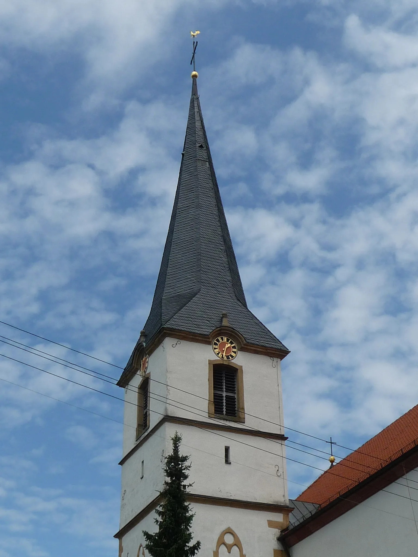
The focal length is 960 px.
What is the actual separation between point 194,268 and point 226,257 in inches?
62.7

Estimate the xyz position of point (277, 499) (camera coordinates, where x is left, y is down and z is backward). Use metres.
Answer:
(-2.01, 6.46, -28.16)

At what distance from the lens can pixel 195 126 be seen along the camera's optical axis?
128 ft

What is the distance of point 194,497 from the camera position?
26.8 metres

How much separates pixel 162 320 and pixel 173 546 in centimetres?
1119

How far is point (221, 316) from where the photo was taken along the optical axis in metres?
30.9

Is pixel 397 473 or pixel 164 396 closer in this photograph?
pixel 397 473

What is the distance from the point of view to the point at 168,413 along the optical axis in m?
28.0

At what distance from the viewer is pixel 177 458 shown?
21.2 metres

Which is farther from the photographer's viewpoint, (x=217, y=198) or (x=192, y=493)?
(x=217, y=198)

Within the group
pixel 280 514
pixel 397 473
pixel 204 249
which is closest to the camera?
pixel 397 473

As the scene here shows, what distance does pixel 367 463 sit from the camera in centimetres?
2805

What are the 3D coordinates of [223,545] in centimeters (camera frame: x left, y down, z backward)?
(-41, 739, -2669)

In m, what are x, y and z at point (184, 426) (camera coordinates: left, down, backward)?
(0.72, 4.29, -28.03)

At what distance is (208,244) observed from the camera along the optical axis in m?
34.1

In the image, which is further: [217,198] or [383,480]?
[217,198]

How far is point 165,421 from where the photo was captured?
27.9 metres

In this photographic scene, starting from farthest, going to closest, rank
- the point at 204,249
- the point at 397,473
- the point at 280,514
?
the point at 204,249 → the point at 280,514 → the point at 397,473

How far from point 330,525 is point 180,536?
275 inches

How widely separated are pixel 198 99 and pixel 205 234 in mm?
8623

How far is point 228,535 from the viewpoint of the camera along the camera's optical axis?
88.2 ft

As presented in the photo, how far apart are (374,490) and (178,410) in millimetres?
6577

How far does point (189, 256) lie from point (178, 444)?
9.96 m
